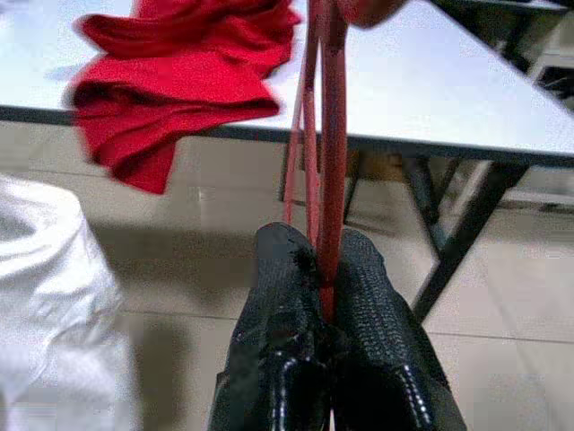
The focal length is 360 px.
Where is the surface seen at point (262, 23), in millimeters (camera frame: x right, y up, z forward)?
(-26, 214, 416)

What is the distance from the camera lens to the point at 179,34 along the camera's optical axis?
1.318 feet

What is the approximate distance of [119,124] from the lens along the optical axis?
0.322 m

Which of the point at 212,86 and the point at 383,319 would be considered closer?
the point at 383,319

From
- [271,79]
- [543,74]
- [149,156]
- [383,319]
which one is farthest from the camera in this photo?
[543,74]

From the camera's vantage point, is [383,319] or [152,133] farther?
[152,133]

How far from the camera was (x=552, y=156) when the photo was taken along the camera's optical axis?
1.438 feet

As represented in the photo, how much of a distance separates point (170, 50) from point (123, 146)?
0.518ft

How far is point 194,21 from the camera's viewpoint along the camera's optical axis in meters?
0.397

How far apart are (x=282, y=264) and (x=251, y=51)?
0.398m

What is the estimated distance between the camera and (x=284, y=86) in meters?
0.409

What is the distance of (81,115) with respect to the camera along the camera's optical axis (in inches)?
12.98

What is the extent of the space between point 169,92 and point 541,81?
3.505 ft

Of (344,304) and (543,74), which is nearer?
(344,304)

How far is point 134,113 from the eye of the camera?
0.333 m

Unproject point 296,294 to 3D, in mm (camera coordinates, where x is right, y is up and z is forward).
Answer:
(2, -14, 63)

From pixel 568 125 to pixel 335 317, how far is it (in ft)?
1.964

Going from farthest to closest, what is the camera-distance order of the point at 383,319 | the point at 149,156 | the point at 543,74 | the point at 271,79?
the point at 543,74 → the point at 271,79 → the point at 149,156 → the point at 383,319

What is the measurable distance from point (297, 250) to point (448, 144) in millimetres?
400

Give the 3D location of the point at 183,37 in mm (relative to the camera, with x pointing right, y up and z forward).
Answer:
(-113, 193, 405)

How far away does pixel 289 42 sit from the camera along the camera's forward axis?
43.5 centimetres

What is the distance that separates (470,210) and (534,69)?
0.681m

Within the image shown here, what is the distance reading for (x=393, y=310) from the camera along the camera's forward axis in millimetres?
62
